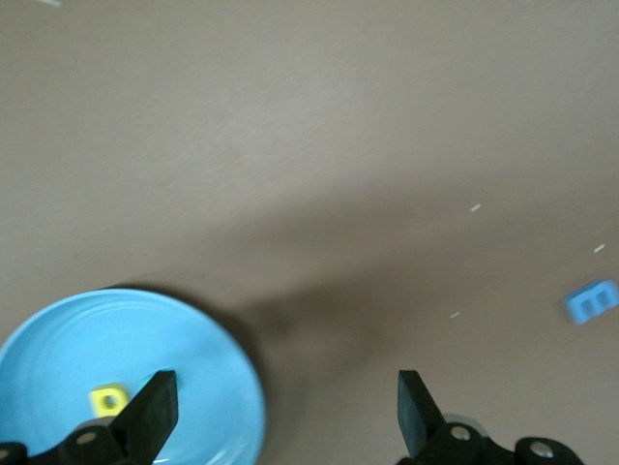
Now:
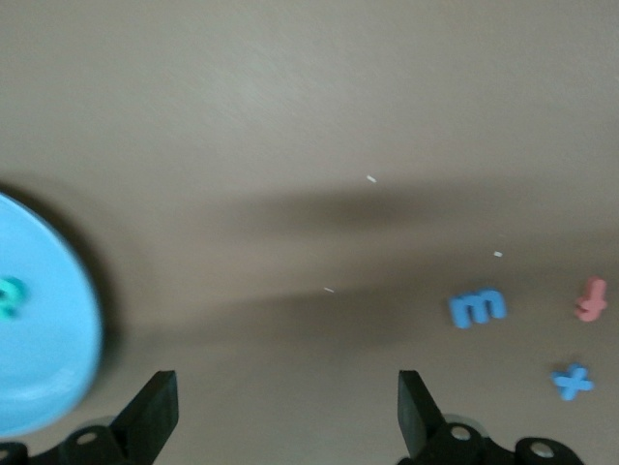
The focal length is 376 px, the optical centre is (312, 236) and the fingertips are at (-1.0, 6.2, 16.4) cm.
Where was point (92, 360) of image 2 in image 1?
[260, 413]
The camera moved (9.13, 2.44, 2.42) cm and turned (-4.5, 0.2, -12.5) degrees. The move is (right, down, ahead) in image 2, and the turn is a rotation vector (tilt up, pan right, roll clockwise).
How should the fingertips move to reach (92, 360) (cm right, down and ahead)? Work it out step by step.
Same point in image 1: (260, 413)
Lens distortion: small
Without the rotation = (260, 413) rotated by (4.5, -0.2, 12.5) degrees = (228, 364)
Parallax in x = 228 - 92 = 136 px
Pixels from centre = 228 - 312 = -84 px
Depth = (focal length * move right - pixels from centre * move ahead) / parallax = (376 * 9.13 - (-84) * 2.42) / 136 = (3432.88 - (-203.28)) / 136 = 3636.16 / 136 = 26.7 cm
Right of the camera: about -15.8 cm
Down from the camera: about 8.9 cm
From the fingertips = (right, down, depth) - fingertips = (-15.8, 8.9, 26.7) - (-1.0, 6.2, 16.4) = (-14.8, 2.7, 10.3) cm
Would the fingertips close on that exact spot? no
